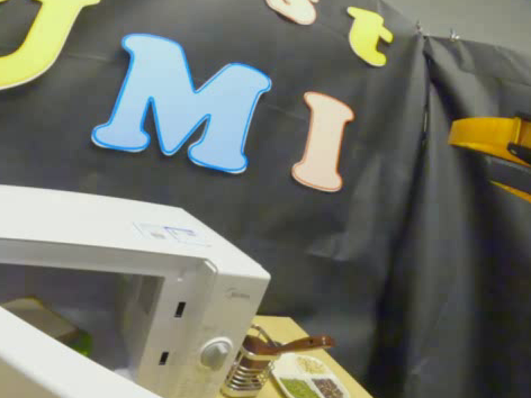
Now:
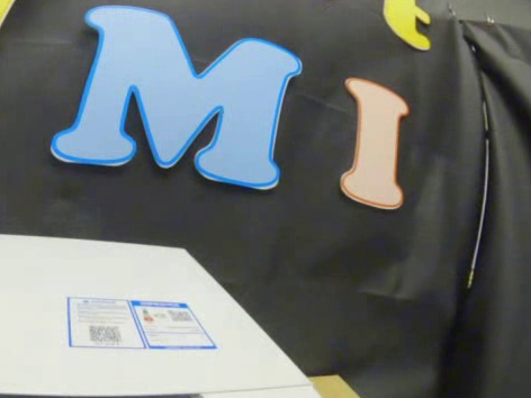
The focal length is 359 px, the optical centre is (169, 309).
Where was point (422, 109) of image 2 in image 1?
[368, 115]
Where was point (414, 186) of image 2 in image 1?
[353, 174]
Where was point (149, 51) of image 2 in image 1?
[164, 71]
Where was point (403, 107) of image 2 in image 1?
[349, 114]
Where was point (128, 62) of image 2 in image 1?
[149, 79]
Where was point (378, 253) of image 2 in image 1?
[321, 225]
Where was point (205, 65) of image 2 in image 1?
[201, 83]
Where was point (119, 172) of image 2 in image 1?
[136, 156]
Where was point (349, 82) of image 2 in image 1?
[307, 95]
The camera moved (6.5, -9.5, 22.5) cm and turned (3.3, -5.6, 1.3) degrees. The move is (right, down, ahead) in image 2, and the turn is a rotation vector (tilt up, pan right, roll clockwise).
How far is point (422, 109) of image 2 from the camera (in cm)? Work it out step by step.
In image 1: (368, 115)
Lens distortion: too large to triangulate
Estimated depth ≈ 53.2 cm
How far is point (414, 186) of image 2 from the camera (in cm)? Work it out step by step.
In image 1: (353, 174)
Lens distortion: too large to triangulate
Estimated depth ≈ 59.2 cm
